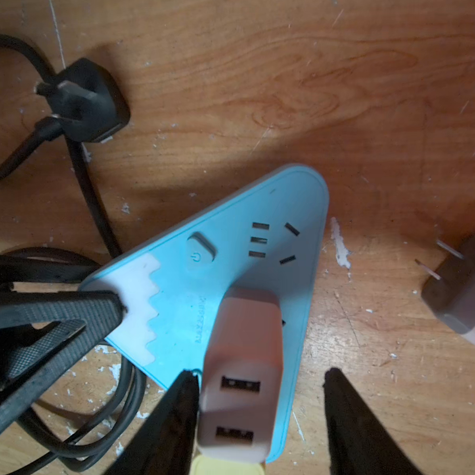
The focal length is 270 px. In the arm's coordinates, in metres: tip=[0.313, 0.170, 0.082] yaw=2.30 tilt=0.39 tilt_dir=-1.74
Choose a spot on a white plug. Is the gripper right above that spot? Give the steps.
White plug: at (240, 349)
Where the gripper would land: (261, 384)
Gap right in the picture ≈ -0.006 m
Gap up in the picture ≈ 0.016 m
Picture right, in the arm's axes = (cos(yaw), sin(yaw)) = (cos(2.30), sin(2.30)) = (-0.666, 0.746)
Picture up, in the arm's axes = (-sin(yaw), cos(yaw)) = (-0.746, -0.666)
Move = gap right · picture right + gap up · picture up = -0.006 · (-0.666, 0.746) + 0.016 · (-0.746, -0.666) = (-0.008, -0.015) m
New position = tip + move = (0.313, 0.170) + (-0.008, -0.015) = (0.305, 0.155) m
Distance to move = √((-0.008)² + (-0.015)²) = 0.017 m
Lined up (within 0.02 m)? 0.017 < 0.02, so yes
